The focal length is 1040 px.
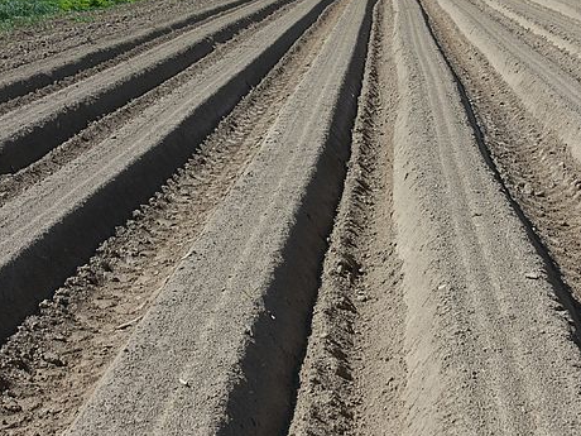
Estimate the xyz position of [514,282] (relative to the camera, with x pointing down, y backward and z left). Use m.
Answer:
(0.42, -6.62, -1.44)

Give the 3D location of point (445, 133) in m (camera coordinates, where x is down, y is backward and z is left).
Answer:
(-0.90, -10.96, -1.65)

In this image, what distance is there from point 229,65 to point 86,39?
10.5 ft

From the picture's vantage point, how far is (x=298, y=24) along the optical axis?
22.1m

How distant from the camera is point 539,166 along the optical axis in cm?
1040

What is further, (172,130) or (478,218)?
(172,130)

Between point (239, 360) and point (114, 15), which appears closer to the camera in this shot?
point (239, 360)

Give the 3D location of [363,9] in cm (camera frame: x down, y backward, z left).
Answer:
(-527, -2604, -183)

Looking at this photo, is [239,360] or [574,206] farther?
[574,206]

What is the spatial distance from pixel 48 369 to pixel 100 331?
566 millimetres

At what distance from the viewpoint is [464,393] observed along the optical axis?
17.0ft

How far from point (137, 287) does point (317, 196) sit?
2228 millimetres

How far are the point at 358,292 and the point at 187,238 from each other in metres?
1.80

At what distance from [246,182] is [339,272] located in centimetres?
218

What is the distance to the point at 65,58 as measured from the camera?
50.6 feet

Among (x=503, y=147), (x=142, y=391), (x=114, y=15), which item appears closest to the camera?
(x=142, y=391)

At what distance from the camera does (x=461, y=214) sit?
8022 mm

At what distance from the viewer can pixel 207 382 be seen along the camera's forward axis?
5424mm

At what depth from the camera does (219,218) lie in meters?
8.32

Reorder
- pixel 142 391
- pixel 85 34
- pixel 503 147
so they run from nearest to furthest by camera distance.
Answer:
1. pixel 142 391
2. pixel 503 147
3. pixel 85 34

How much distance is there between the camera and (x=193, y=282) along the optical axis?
6.89 metres

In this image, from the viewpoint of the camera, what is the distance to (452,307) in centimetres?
623

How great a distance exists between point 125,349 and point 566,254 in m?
3.55
